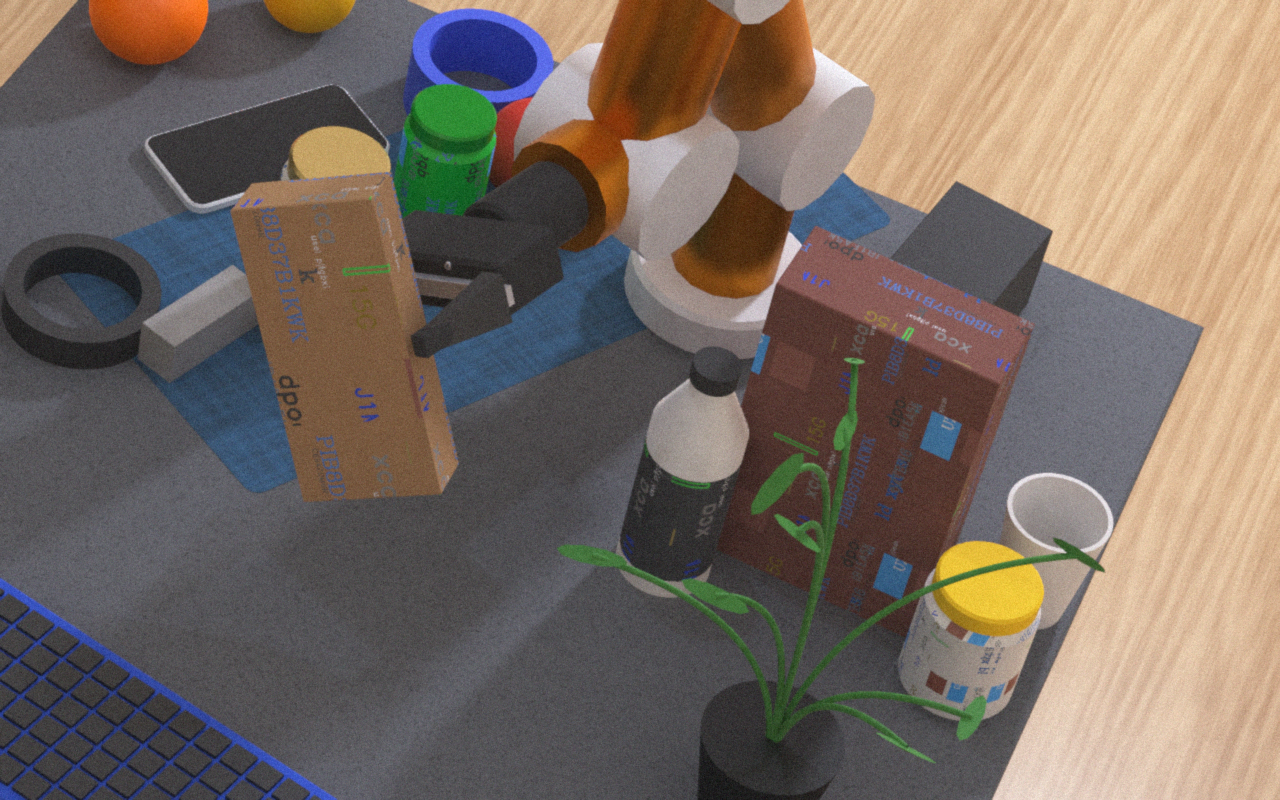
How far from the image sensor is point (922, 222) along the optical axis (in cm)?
261.0

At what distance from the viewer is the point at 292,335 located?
7.230ft

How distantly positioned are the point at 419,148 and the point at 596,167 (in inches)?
9.84

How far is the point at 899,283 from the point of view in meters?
2.321

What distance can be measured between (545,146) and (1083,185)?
152.5cm

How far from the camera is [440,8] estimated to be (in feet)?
12.447

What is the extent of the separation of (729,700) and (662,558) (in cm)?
15.6

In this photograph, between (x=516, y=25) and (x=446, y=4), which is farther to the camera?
(x=446, y=4)

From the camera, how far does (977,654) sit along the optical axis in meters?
2.344

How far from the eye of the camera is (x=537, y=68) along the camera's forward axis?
268.4 centimetres

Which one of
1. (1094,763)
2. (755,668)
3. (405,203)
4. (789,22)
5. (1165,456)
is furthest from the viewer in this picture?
(1165,456)

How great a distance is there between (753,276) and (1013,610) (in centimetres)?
34.4

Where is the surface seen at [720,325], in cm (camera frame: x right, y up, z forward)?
(5.3, 4.9, 255.8)

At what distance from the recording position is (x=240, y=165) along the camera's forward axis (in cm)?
261.8

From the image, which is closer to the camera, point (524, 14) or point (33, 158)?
point (33, 158)

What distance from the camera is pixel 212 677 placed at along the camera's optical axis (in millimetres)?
2311

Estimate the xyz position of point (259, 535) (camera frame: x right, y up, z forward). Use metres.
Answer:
(-0.235, -0.084, 2.397)
